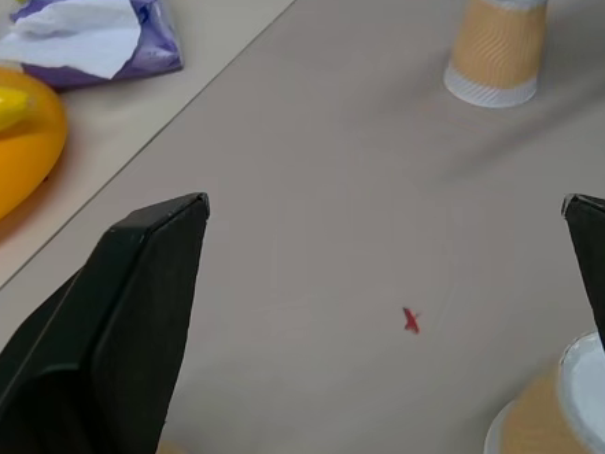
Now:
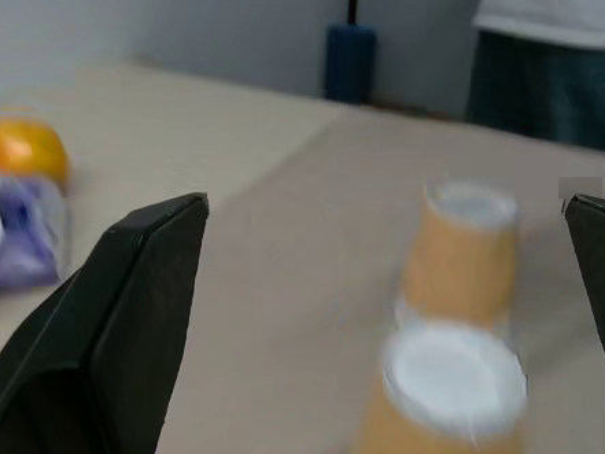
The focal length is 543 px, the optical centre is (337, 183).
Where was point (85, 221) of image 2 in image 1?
[186, 17]
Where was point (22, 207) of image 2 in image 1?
[143, 8]
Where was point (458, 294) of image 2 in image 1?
[495, 61]
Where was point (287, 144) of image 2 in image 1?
out of view
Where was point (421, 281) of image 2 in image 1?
[466, 53]
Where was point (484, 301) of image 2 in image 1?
[515, 66]
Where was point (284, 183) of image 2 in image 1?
out of view
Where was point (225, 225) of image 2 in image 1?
[300, 15]
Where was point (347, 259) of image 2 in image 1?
[405, 39]
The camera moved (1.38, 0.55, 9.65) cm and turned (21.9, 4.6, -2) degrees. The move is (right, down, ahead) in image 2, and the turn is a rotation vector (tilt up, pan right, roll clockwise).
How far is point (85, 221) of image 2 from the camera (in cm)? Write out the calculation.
In image 1: (186, 17)
Lens distortion: small
With the camera's turn undone = (186, 17) rotated by (-21.9, -4.6, 2) degrees = (147, 222)
Shift in x = 147 - 85 = 62 px
Pixels from centre = 147 - 337 = -190 px
Depth = (focal length * move right - pixels from centre * move ahead) / shift = (543 * 1.38 - (-190) * 9.65) / 62 = (749.34 - (-1833.5)) / 62 = 2582.84 / 62 = 41.7 cm
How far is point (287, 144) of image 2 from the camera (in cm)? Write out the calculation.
In image 1: out of view, so can't triangulate
Depth ~ 60.2 cm
